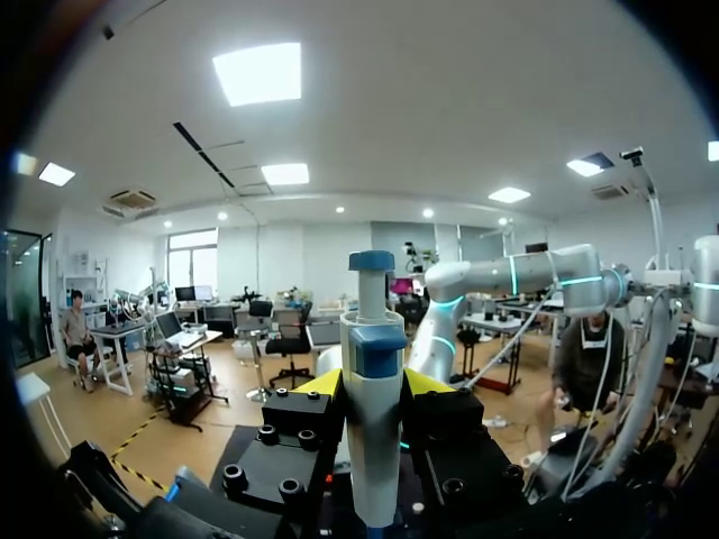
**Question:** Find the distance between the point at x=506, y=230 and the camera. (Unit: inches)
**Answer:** Maybe 177.0 inches.

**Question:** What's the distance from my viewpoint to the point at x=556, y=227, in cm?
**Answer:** 486.2 centimeters, roughly.

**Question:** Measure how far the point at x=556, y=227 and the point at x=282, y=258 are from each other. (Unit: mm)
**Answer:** roughly 6990 millimeters

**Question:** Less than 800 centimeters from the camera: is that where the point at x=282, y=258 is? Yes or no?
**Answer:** Yes

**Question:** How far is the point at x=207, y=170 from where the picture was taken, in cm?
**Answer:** Estimated at 220.3 centimeters.

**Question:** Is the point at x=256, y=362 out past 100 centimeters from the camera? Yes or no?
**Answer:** Yes

